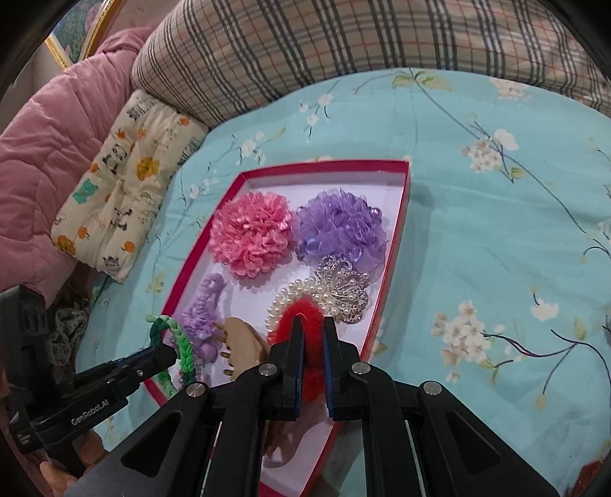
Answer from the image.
how far away is pixel column 273, row 459 from the camera in this shot
(Unit: cm) Answer in a sentence. It's 13.1 cm away.
Pixel column 303, row 103 to pixel column 372, row 343, how far? (Unit: cm) Tell me briefly. Estimated: 34.3 cm.
What's the depth to pixel column 372, row 343? (Unit: cm) Answer in a sentence. That's 15.0 cm.
Please give distance of pixel column 328, row 61 from pixel column 179, row 339. (Unit: cm) Tell me briefly. ~42.0 cm
If I'm looking through this camera, how far away is pixel column 179, row 339? (Unit: cm) Tell me briefly. Close to 16.8 cm.
Find the real distance, not the image one, between pixel column 273, row 459 and pixel column 353, row 133. (Unit: cm) Tell me briefly. Approximately 33.3 cm.
Depth estimate for pixel column 463, row 178, please. (Unit: cm) Answer in a sentence. Pixel column 463, row 178 sits about 17.9 cm away.
How far from the camera would you say pixel column 303, row 103 is? (Unit: cm) Tell me briefly. Close to 30.6 cm.
